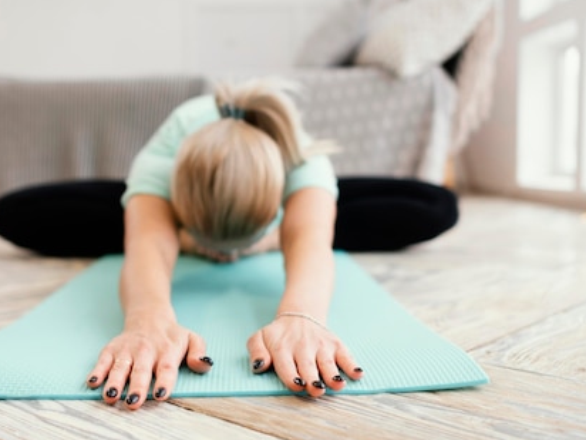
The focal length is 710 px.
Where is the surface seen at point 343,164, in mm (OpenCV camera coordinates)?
(182, -202, 2597)

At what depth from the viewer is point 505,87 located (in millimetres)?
3377

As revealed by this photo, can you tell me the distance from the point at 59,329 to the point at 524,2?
2797mm

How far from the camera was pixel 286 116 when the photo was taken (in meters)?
1.16

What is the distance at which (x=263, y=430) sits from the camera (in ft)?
2.15

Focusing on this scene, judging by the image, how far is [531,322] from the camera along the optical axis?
1.06m

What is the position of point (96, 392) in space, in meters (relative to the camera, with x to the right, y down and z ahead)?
(-0.21, 0.18, 0.74)

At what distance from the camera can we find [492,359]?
88 cm

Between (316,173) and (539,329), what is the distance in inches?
17.3

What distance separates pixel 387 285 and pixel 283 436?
2.52ft

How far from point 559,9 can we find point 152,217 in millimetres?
2187

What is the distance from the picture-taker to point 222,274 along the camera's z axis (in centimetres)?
145

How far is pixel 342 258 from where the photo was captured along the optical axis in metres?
1.63

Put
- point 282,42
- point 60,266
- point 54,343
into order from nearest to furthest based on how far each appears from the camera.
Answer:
point 54,343 → point 60,266 → point 282,42

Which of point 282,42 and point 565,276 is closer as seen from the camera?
point 565,276

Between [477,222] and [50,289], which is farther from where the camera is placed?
[477,222]

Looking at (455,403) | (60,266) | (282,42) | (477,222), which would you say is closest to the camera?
(455,403)

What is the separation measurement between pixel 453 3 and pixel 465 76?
0.99ft

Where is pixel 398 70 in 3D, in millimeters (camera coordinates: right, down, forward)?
(370, -524, 2520)

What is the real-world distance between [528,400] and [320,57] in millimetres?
2275

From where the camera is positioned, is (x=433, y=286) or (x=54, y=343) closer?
(x=54, y=343)

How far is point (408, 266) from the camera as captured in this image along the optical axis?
158 cm

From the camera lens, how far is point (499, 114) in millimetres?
3448
